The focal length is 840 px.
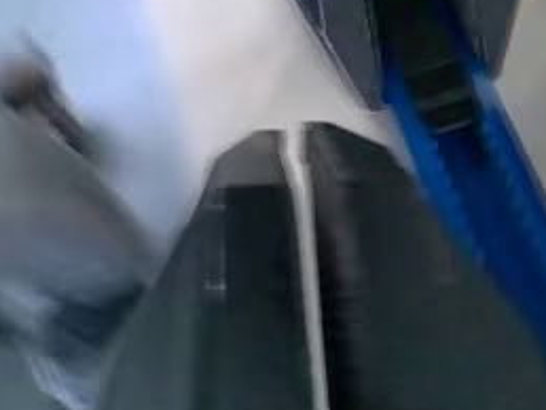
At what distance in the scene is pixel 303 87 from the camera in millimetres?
143

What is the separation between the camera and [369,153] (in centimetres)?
8.5

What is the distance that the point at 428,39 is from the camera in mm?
123

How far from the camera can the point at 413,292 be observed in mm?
67

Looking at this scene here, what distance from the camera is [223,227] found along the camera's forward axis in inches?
2.82

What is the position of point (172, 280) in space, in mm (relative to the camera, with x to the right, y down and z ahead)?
(-8, 6, 68)

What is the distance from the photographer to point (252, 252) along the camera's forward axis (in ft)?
0.228

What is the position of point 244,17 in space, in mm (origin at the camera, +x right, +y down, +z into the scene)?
(-6, -35, 152)

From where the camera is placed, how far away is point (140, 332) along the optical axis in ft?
0.215

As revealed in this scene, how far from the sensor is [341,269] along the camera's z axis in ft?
0.225

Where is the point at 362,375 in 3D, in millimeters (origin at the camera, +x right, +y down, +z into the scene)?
(6, 12, 62)

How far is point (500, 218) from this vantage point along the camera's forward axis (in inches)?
4.84
